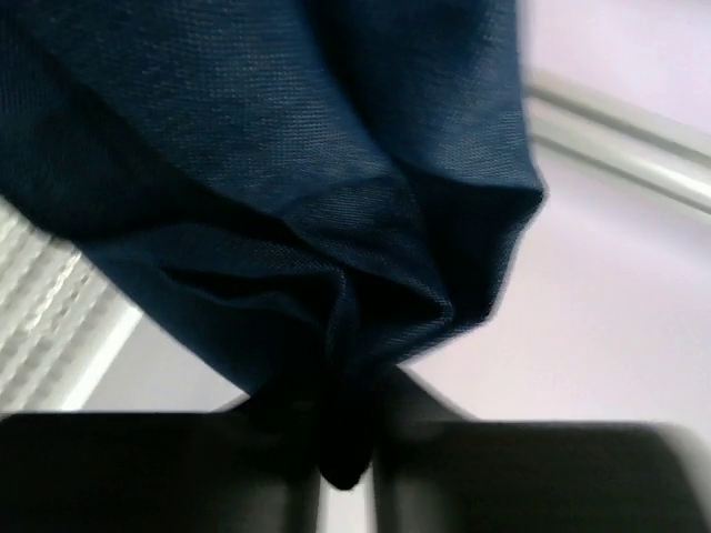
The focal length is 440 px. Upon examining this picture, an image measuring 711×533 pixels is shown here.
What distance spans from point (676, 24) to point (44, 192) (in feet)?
1.788

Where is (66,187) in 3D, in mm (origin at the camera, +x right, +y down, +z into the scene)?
(-77, -22, 114)

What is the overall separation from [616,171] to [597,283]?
93mm

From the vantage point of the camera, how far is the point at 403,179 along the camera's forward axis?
0.115 meters

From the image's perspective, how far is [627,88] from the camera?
0.400 meters

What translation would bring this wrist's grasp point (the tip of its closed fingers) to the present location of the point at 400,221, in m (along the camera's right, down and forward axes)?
(0.016, -0.033, -0.031)

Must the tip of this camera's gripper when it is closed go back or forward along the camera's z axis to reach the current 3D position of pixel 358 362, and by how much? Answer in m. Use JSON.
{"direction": "back", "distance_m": 0.049}

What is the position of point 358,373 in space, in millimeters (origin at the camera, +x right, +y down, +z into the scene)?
(1, 23, 97)

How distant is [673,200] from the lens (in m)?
0.291

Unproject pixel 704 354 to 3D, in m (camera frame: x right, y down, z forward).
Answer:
(0.267, 0.065, 0.328)

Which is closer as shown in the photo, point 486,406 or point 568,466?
point 568,466

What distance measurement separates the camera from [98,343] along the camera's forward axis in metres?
0.253

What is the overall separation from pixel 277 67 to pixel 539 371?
0.305m

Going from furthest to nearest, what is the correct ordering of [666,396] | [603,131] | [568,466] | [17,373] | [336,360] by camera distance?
[666,396] → [603,131] → [17,373] → [336,360] → [568,466]

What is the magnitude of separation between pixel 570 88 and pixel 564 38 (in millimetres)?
171

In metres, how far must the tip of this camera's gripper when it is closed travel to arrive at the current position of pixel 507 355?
0.222

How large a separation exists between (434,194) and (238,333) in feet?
0.215

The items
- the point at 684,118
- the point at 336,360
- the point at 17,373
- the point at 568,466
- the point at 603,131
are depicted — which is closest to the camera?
the point at 568,466

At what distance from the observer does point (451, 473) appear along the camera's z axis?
0.032 m

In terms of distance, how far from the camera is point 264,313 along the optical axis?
0.380 feet

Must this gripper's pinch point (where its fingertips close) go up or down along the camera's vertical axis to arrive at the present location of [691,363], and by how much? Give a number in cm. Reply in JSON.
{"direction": "down", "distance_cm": 5.1}

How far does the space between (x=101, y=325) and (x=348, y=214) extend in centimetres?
21.2

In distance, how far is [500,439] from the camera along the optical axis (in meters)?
0.033

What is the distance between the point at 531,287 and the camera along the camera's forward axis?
0.344 metres

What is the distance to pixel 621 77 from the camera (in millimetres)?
404

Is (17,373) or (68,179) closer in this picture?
(68,179)
